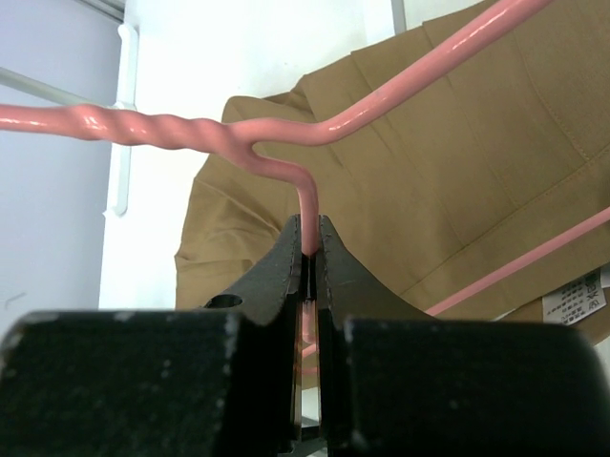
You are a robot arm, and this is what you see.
Which one is farther, camera-wise: the surface at (379, 192) or the surface at (253, 129)? Answer: surface at (379, 192)
Could you figure out which of the surface at (134, 117) and the surface at (563, 202) is farther away? Answer: surface at (563, 202)
Say the depth of the surface at (437, 177). (Unit: mm) Number only. Answer: 285
In this picture, how far from the camera is the surface at (2, 304), in mm? Number only. Answer: 617
Estimate depth: the surface at (231, 183). (Unit: mm) Number only. Answer: 425
